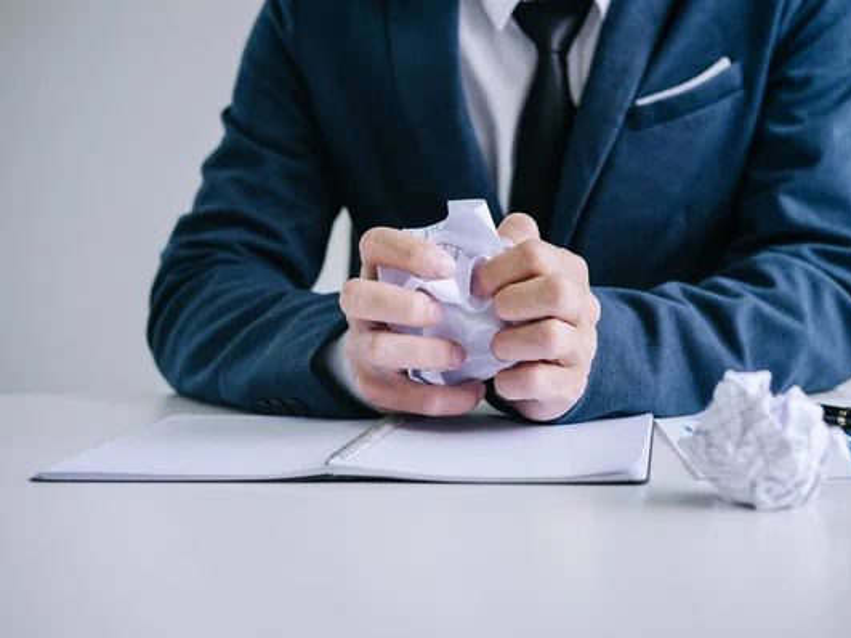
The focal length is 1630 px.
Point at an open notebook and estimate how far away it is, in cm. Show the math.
Position in the image: (366, 449)
Opposite edges: (34, 478), (649, 449)
Size in the image = √((649 - 34)² + (478 - 449)²) = 616 px
Physical size ≈ 31.9 cm
Distance = focal length × physical size / size in the image = 1630 × 31.9 / 616 = 84.4 cm
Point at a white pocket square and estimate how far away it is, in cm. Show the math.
Position in the image: (688, 84)
Opposite edges: (638, 106), (730, 63)
Size in the image = √((730 - 638)² + (106 - 63)²) = 102 px
Physical size ≈ 7.1 cm
Distance = focal length × physical size / size in the image = 1630 × 7.1 / 102 = 113.5 cm
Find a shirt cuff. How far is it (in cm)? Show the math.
Position in the image: (343, 367)
Opposite edges: (332, 343), (372, 409)
Size in the image = √((372 - 332)² + (409 - 343)²) = 77 px
Physical size ≈ 4.6 cm
Distance = focal length × physical size / size in the image = 1630 × 4.6 / 77 = 97.4 cm
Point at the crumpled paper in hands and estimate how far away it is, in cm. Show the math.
Position in the image: (457, 292)
Opposite edges: (457, 201), (459, 383)
Size in the image = √((459 - 457)² + (383 - 201)²) = 182 px
Physical size ≈ 9.7 cm
Distance = focal length × physical size / size in the image = 1630 × 9.7 / 182 = 86.9 cm
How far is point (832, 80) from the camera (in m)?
1.138
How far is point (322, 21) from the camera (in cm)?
122.0
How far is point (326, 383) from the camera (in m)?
0.956
